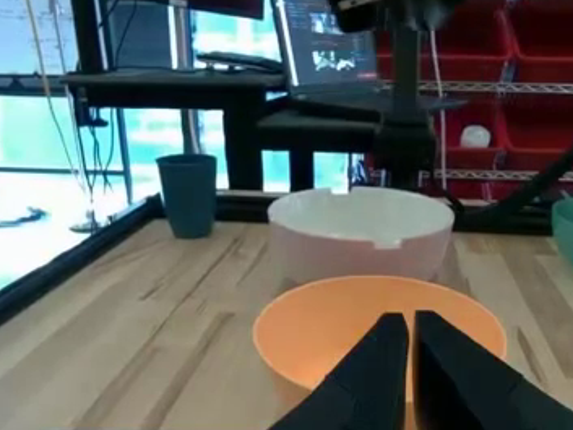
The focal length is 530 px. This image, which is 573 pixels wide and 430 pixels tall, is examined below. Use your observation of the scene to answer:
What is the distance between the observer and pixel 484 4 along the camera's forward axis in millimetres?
1068

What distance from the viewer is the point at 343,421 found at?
0.06 meters

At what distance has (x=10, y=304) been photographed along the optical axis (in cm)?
53.7

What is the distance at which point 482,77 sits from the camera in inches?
40.02

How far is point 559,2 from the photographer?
3.439 ft

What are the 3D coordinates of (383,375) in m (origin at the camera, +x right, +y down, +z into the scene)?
(0.014, 0.023, 0.072)

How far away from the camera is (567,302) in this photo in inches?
20.55

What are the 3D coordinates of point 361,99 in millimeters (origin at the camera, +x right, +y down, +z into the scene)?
(171, -258, 1188)

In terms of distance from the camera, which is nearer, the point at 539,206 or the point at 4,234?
the point at 539,206

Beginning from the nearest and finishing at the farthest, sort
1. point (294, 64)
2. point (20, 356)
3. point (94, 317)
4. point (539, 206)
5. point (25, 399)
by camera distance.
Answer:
point (25, 399)
point (20, 356)
point (94, 317)
point (539, 206)
point (294, 64)

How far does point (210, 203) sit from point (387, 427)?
69.7cm

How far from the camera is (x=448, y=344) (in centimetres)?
8.3

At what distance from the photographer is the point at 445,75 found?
40.44 inches

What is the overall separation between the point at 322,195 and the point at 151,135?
336.6 cm

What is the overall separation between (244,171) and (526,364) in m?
0.83

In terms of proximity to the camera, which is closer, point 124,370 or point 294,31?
point 124,370

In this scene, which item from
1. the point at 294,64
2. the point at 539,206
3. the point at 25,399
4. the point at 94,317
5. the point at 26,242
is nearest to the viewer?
the point at 25,399

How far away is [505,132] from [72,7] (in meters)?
0.98

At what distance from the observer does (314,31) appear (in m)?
1.28

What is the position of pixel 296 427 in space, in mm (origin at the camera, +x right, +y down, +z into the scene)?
(1, 24, 59)

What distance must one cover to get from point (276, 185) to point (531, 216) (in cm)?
56.1

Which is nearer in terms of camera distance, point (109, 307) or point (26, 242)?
point (109, 307)

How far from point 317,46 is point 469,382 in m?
1.28
